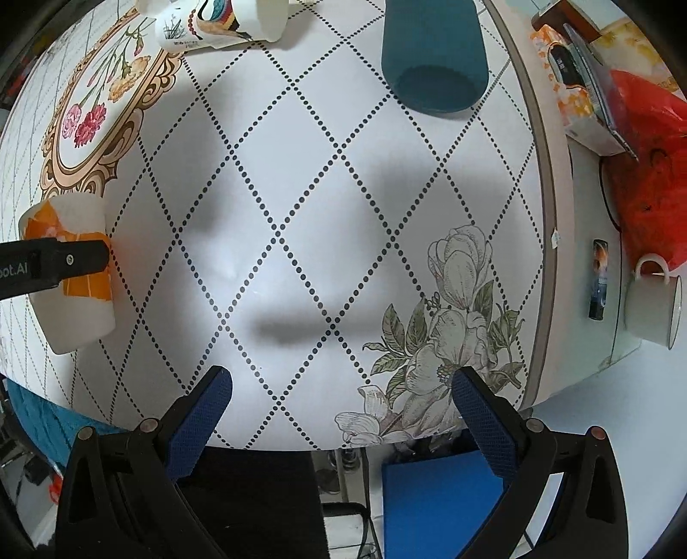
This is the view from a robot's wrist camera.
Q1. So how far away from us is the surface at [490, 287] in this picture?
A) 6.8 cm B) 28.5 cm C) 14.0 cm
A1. B) 28.5 cm

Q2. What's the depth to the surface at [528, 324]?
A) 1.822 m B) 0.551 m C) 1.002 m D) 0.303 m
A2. D) 0.303 m

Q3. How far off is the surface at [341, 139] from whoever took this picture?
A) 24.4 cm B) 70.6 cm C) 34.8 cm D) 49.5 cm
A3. A) 24.4 cm

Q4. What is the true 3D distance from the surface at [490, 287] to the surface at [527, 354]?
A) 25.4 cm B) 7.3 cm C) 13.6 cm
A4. C) 13.6 cm

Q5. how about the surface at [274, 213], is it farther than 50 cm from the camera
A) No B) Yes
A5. A) No

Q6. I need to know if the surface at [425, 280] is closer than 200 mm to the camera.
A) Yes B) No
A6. B) No

